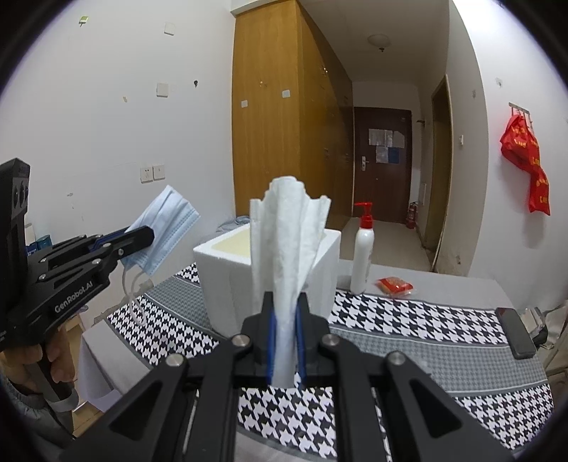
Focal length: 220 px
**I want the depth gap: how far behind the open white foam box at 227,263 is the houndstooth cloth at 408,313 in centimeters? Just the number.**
10.6

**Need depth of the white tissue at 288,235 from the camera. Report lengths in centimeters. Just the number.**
11.4

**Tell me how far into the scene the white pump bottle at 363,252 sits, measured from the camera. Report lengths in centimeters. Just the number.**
42.0

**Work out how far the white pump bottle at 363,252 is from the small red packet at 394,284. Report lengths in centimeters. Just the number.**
11.8

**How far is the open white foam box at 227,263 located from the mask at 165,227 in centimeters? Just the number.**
10.2

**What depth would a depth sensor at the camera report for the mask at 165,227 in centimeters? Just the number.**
18.5

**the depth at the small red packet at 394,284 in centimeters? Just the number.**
44.0

